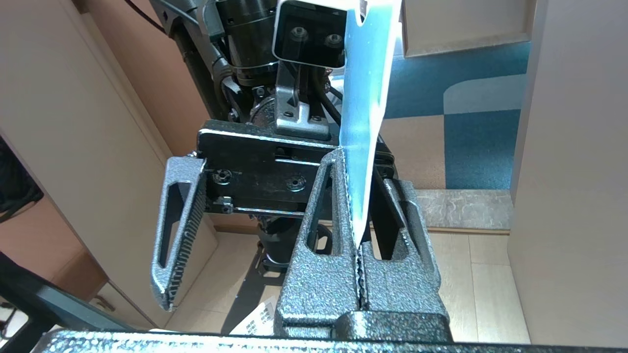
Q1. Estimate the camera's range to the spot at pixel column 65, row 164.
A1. 91.6 centimetres.

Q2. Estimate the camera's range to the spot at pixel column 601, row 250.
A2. 48.5 centimetres.

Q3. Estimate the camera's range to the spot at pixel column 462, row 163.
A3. 148.3 centimetres.

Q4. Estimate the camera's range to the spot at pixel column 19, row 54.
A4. 83.2 centimetres.

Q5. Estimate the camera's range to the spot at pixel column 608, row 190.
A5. 45.7 centimetres.

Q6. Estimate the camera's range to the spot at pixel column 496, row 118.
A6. 168.7 centimetres.

